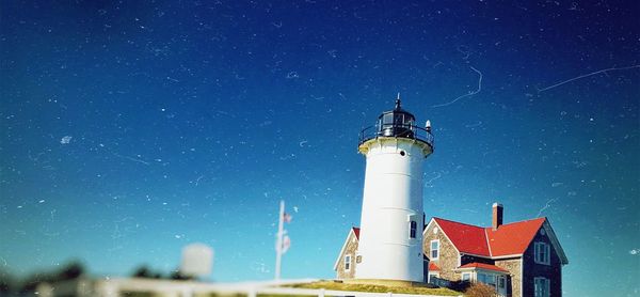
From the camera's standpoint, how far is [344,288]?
21.8 meters

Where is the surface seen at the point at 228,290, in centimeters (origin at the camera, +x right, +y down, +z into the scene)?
(-136, 211, 754)

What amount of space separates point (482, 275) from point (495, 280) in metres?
1.02

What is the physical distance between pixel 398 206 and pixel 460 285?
784cm

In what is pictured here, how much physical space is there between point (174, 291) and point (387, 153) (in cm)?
1986

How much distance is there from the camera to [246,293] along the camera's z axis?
973cm

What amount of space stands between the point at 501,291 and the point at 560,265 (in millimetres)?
5268

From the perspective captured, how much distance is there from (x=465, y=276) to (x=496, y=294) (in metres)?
1.95

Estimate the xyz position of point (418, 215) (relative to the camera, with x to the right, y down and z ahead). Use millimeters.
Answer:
(4960, 3351, 25359)

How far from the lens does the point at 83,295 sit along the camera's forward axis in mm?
5449

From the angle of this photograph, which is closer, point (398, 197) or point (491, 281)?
point (398, 197)

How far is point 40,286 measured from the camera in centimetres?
636

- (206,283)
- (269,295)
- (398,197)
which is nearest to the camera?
(206,283)

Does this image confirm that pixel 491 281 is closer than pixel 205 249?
No

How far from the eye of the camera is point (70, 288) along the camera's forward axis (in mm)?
5434

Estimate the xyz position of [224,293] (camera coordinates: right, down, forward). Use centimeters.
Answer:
(-160, 242, 845)

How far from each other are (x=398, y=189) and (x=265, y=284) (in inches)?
652

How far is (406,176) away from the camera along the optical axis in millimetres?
25469

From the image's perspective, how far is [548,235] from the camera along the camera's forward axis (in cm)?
3209

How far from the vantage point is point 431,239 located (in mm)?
32812

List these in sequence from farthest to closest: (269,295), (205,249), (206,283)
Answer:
(269,295) → (206,283) → (205,249)

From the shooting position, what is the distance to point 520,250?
30219 millimetres

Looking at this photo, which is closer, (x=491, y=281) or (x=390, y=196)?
(x=390, y=196)
